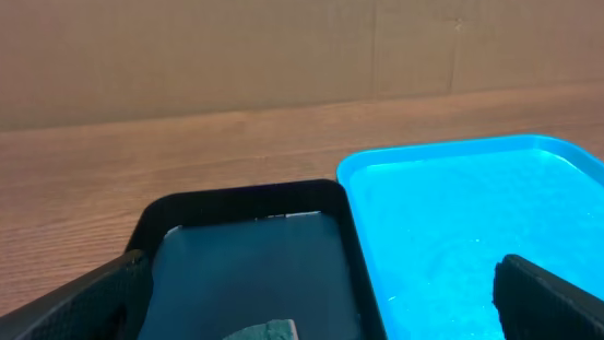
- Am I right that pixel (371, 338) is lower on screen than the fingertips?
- Yes.
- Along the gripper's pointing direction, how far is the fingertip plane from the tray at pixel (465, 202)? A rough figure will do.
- 24 centimeters.
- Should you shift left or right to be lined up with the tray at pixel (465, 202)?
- Right.
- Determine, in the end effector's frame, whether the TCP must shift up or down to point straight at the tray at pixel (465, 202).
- Down.
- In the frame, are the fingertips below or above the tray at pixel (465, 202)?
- Below.
